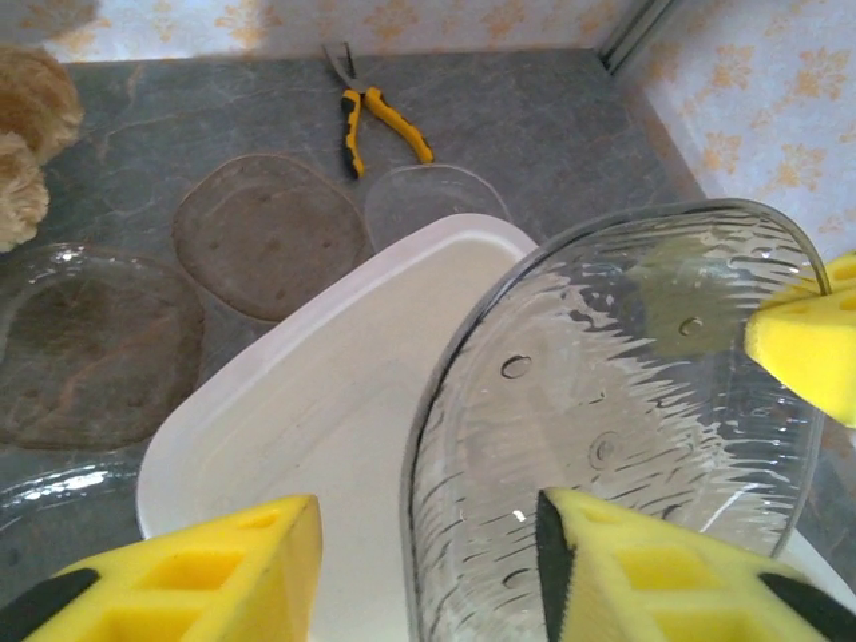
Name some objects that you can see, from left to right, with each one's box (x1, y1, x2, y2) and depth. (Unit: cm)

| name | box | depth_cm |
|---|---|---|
| white plastic tray | [138, 214, 535, 642] | 39.8 |
| yellow black pliers | [324, 43, 433, 178] | 50.8 |

